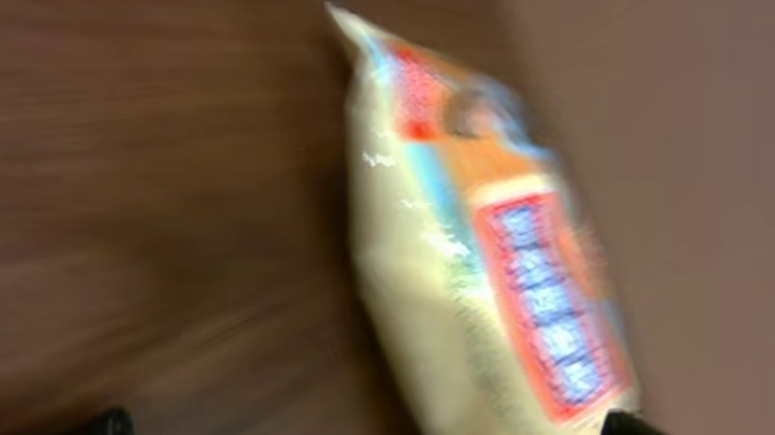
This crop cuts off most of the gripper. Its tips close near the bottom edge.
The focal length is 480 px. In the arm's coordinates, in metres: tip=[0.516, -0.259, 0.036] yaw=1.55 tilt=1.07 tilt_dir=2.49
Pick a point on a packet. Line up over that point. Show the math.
Packet: pixel (484, 288)
Where the gripper would land: (248, 432)
Gap right in the image ≈ 0.057 m
Gap up in the image ≈ 0.043 m
Image right, in the arm's axes = (cos(yaw), sin(yaw)) = (cos(1.55), sin(1.55)) = (0.021, 1.000)
Image up, in the arm's axes = (-sin(yaw), cos(yaw)) = (-1.000, 0.021)
Move = gap right × image right + gap up × image up = 0.057 × (0.021, 1.000) + 0.043 × (-1.000, 0.021) = (-0.042, 0.058) m
New position = tip + move = (0.516, -0.259) + (-0.042, 0.058) = (0.474, -0.201) m
Distance to move = √((-0.042)² + 0.058²) = 0.072 m
Lined up before the move (within 0.02 m)? 0.072 ≥ 0.02, so no
